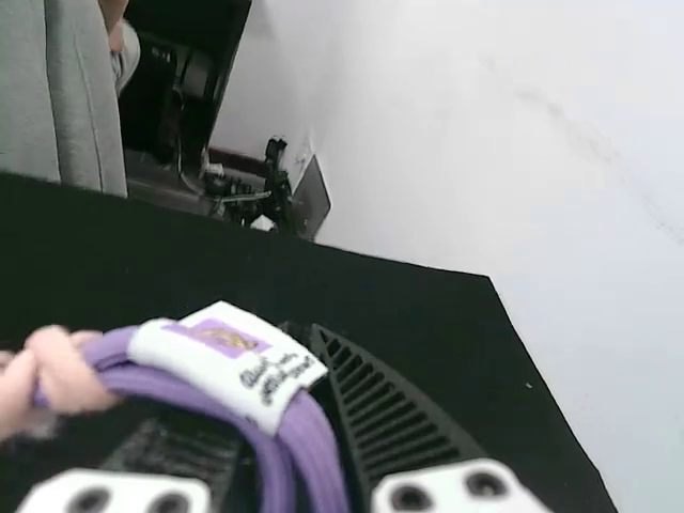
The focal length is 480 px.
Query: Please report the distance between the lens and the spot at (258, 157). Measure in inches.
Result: Close to 76.1 inches.
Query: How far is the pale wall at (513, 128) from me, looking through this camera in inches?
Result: It's about 31.7 inches away.
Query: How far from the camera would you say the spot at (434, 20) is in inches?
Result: 41.7 inches or so.
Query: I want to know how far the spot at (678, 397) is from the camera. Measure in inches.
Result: The depth is 20.9 inches.
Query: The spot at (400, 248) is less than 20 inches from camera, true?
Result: no
